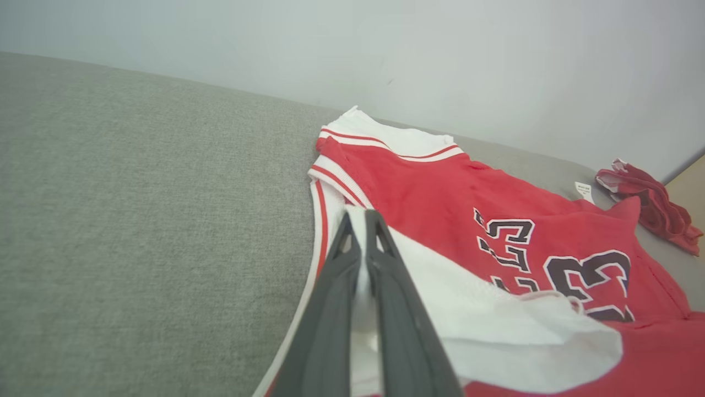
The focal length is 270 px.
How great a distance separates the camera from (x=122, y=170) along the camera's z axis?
0.530 feet

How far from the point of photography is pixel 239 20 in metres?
0.391

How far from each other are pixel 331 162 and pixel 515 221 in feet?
0.548

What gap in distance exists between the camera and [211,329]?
0.377 feet

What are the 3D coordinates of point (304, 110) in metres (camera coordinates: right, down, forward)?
(-0.055, -0.088, 0.301)

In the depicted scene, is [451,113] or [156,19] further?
[451,113]

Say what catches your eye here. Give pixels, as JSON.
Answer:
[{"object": "white sleeve", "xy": [474, 325]}]

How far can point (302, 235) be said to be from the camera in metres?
0.163

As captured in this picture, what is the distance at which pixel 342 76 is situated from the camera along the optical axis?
48.0 centimetres

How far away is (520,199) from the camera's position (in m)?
0.268

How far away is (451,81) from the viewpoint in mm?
534

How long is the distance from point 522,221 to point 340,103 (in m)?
0.383

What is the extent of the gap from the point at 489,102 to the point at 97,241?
0.663m

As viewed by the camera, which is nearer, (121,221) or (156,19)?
(121,221)

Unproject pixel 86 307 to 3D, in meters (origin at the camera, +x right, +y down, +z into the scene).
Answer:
(-0.114, 0.051, 0.106)

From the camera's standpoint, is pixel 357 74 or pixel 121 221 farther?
pixel 357 74

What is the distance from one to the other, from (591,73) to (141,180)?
838 millimetres

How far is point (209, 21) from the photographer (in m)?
0.383
